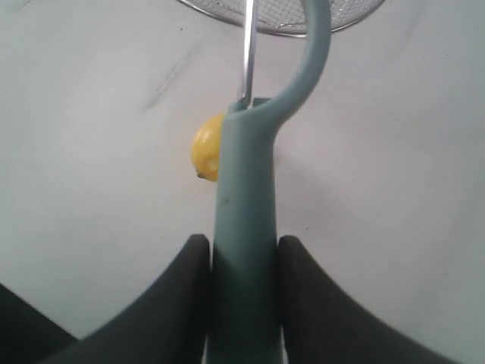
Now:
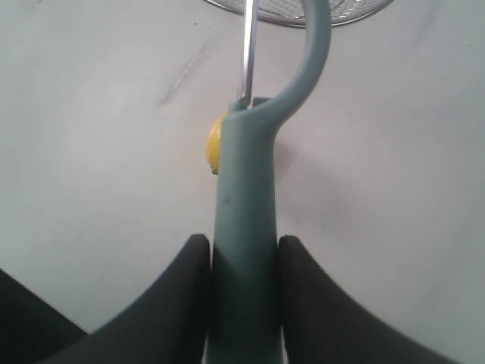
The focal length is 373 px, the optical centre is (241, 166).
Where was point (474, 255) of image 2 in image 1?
[453, 256]
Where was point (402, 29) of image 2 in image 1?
[383, 36]
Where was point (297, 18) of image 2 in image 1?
[282, 26]
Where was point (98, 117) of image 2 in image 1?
[85, 122]
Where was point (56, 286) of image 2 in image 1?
[43, 290]
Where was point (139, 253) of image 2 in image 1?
[126, 257]
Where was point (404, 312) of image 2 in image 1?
[385, 312]
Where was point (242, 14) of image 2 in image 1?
[228, 20]
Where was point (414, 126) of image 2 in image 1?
[395, 131]
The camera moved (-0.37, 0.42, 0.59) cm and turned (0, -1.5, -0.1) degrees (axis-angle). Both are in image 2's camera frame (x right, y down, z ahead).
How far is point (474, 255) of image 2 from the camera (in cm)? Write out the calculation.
Same point in image 1: (453, 256)
Lens distortion: small
With the camera's turn undone = (453, 256) rotated by (0, 1.5, 0.1) degrees = (466, 258)
Shift in x = 466 - 474 = -8 px, too small to triangulate
Depth by eye ≈ 34.1 cm
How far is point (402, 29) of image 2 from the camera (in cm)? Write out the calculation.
Same point in image 1: (383, 36)
Lens distortion: small
With the camera's turn undone = (383, 36) rotated by (0, 1.5, 0.1) degrees = (395, 35)
Shift in x = 395 - 402 = -7 px, too small to triangulate
Depth by eye ≈ 38.5 cm
